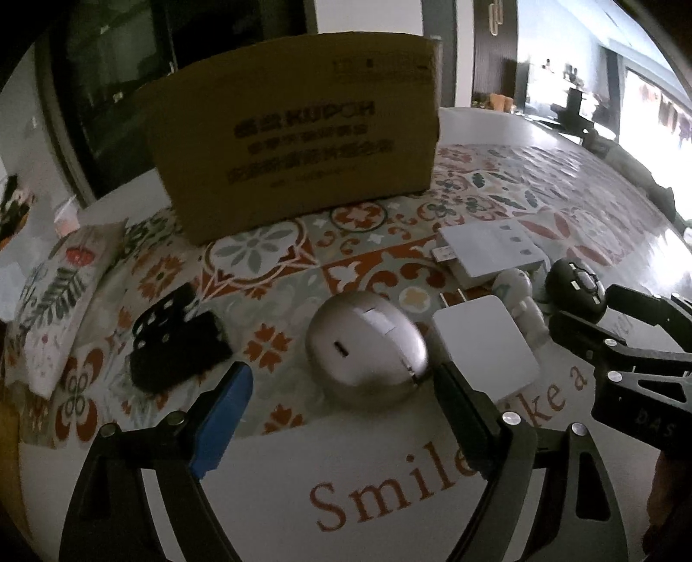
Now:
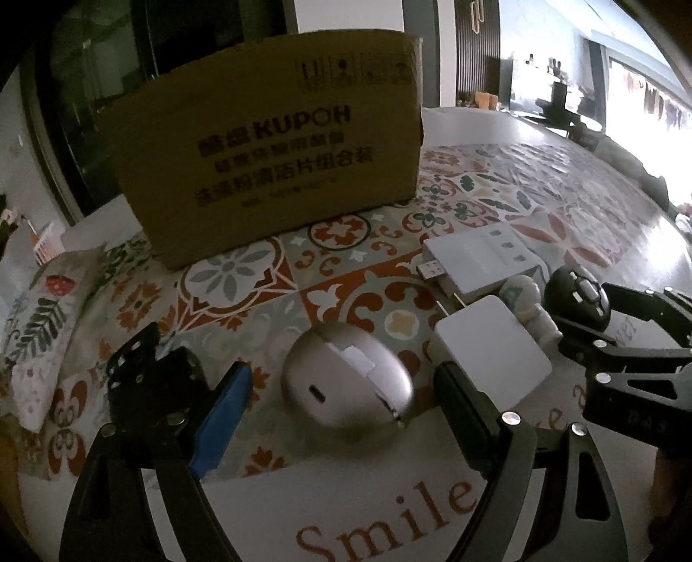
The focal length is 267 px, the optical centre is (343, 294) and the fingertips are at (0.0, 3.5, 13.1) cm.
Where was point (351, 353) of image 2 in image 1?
[373, 315]
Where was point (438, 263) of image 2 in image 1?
[450, 249]
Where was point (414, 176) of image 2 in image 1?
[429, 170]
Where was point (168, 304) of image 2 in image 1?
[191, 276]
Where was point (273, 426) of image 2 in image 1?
[294, 386]
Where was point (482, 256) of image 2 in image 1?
[491, 246]
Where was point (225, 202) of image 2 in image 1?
[255, 181]
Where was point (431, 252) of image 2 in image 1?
[444, 239]
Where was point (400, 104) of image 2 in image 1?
[420, 102]
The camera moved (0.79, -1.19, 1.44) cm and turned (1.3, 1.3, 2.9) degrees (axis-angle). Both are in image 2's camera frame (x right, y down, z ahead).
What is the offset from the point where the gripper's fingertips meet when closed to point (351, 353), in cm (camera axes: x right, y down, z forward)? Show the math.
Same point in image 1: (373, 315)
Lens distortion: small
With the camera's turn undone = (373, 315) rotated by (-1.3, -1.3, -2.9) degrees = (368, 320)
Disparity in y = 320 - 353 = -33 px
Pixels from centre = 320 - 294 = 26 px
Depth = (focal length · move down - pixels from centre · move ahead) / disparity = (267 · (-1.19) - 26 · 1.44) / (-33) = (-317.73 - 37.44) / (-33) = -355.17 / (-33) = 10.8 cm
Right of the camera = (x - centre x) · depth / focal length = (351 - 343) · 10.8 / 267 = 0.3 cm
Down from the camera = (y - centre y) · depth / focal length = (353 - 294) · 10.8 / 267 = 2.4 cm
From the fingertips = (right, down, depth) - fingertips = (0.3, 2.4, 10.8) - (0.0, 3.5, 13.1) = (0.3, -1.1, -2.3) cm
Between the fingers? maybe
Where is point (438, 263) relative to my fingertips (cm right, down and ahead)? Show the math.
Same point in image 1: (450, 249)
Lens distortion: too large to triangulate
Depth ≈ 15.1 cm
Right of the camera ≈ 5.7 cm
Down from the camera ≈ -1.8 cm
From the fingertips = (right, down, depth) - fingertips = (5.7, -1.8, 15.1) - (0.0, 3.5, 13.1) = (5.7, -5.3, 2.0) cm
Between the fingers? no
